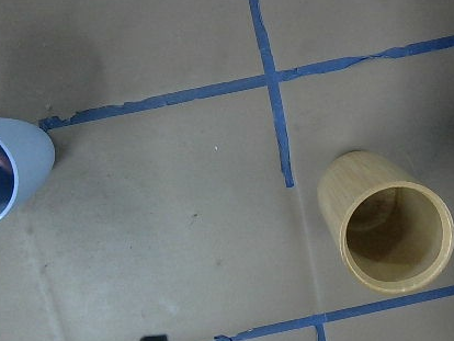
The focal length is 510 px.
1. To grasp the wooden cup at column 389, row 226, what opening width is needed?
7.7 cm
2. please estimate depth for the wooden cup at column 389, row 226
45.2 cm
